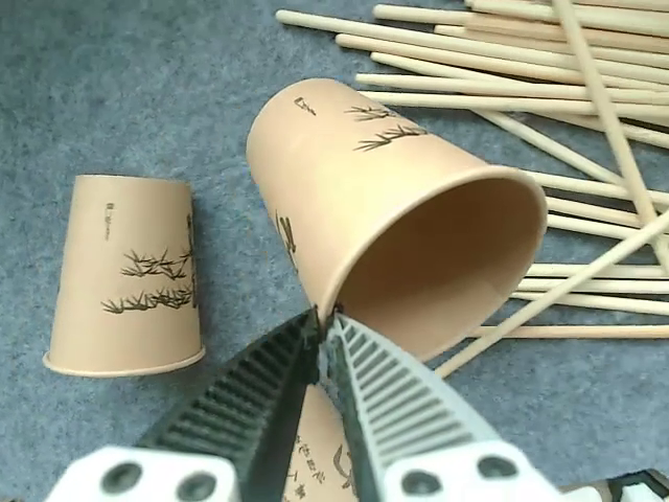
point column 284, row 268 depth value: 25.0 cm.
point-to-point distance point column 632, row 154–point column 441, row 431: 17.7 cm.
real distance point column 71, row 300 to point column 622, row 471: 26.4 cm.
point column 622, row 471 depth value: 22.1 cm.
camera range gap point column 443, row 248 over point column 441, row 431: 9.7 cm.
